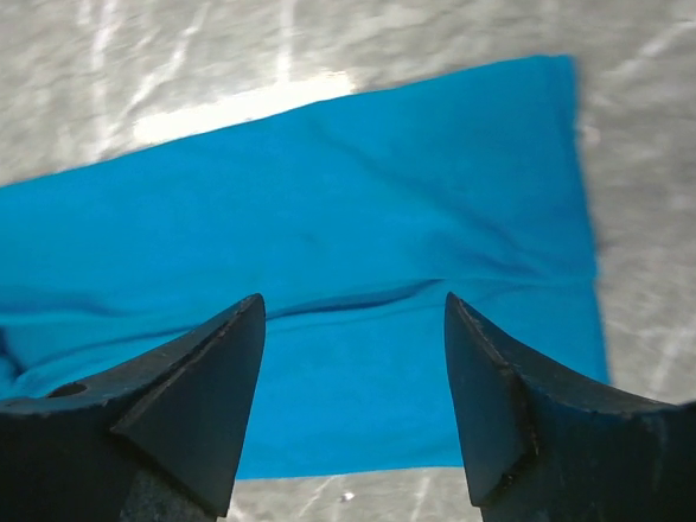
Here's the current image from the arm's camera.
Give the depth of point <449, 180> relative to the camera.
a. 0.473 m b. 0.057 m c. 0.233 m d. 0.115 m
c
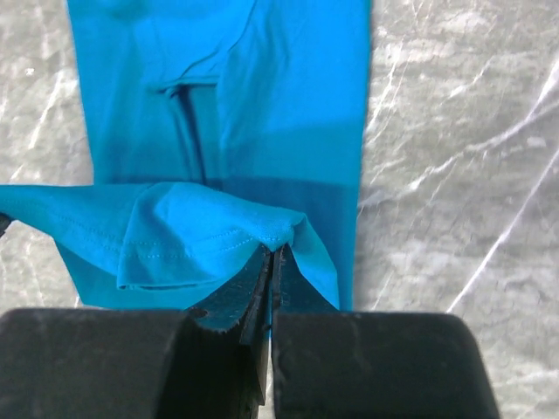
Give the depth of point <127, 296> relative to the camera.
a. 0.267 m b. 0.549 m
a
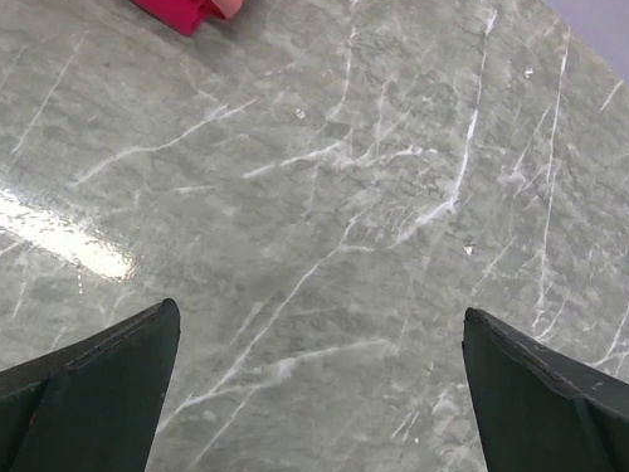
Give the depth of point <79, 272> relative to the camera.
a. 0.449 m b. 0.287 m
b
